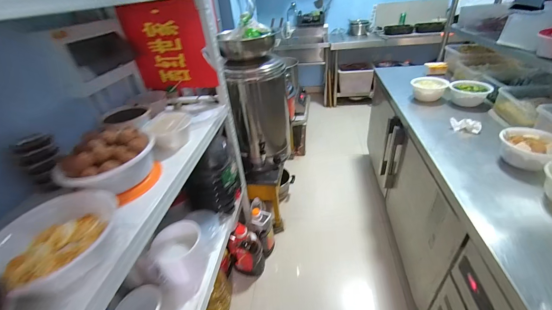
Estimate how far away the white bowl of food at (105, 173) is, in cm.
67.4
